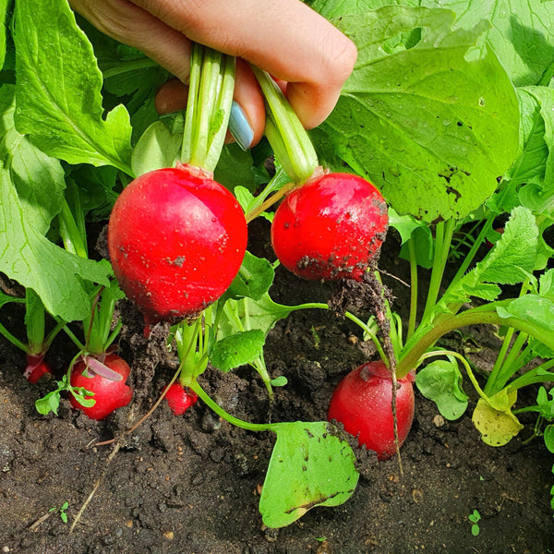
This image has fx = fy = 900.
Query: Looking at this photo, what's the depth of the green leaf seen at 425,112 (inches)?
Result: 11.1 inches.
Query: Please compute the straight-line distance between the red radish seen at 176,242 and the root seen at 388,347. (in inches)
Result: 3.3 inches.
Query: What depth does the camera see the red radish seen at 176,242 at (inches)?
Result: 9.9 inches.
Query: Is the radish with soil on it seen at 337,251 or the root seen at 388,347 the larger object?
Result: The radish with soil on it.
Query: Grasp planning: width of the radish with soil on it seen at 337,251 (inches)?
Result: 1.1 inches.
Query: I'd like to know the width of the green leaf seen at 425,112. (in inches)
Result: 2.8 inches.
